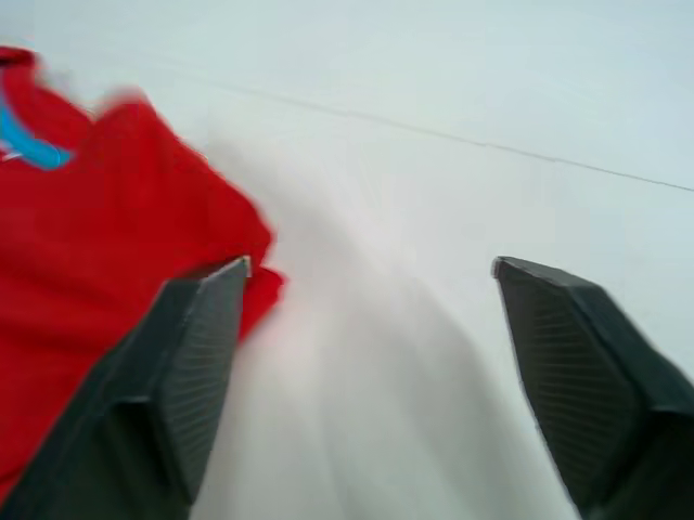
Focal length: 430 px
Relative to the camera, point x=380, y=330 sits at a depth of 12.7 cm.
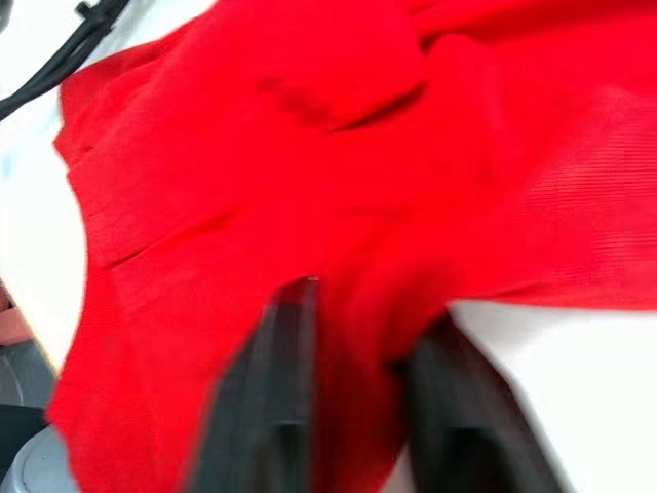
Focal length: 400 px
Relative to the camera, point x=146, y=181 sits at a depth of 12.2 cm.
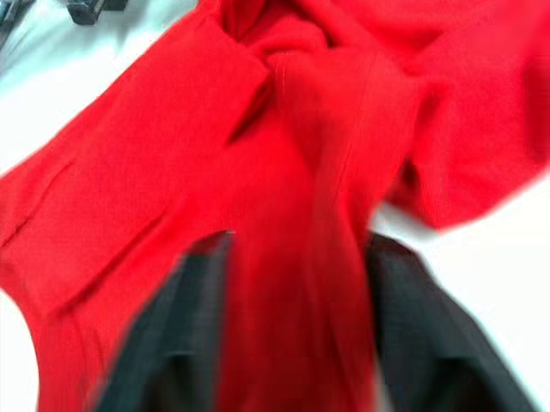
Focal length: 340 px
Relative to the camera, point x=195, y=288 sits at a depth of 7.0 cm.
